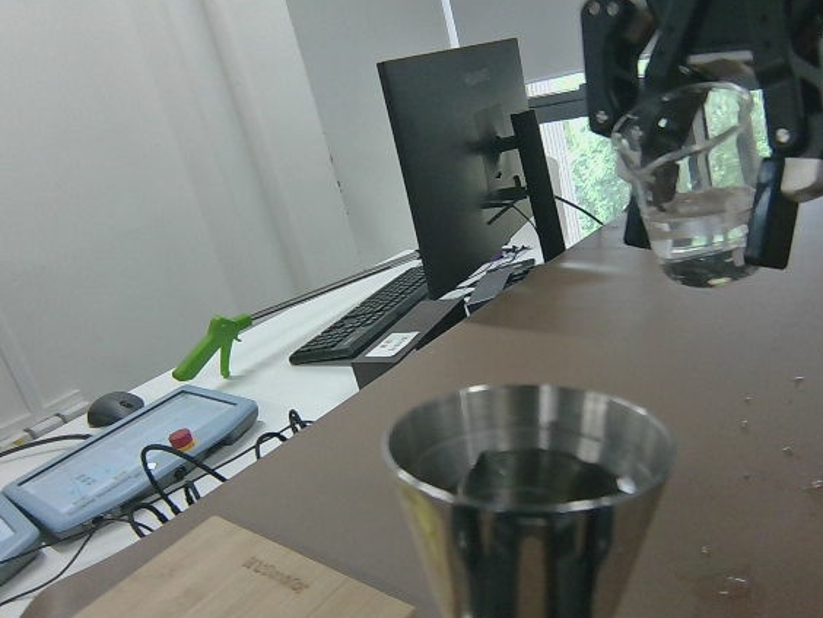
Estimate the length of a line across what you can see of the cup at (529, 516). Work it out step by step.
True size: about 4.2 cm
Endpoints: (406, 516), (651, 516)
Size in pixels = 651 - 406 = 245 px
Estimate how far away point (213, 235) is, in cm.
274.9
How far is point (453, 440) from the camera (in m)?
0.147
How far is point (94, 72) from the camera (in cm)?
238.0
